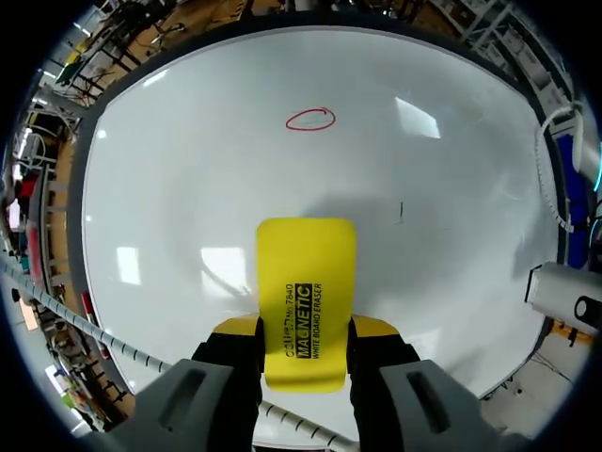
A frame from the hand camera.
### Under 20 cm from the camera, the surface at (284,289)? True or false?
true

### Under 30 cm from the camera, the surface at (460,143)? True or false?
true

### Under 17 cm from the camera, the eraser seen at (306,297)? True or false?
true

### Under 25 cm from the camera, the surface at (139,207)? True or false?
true

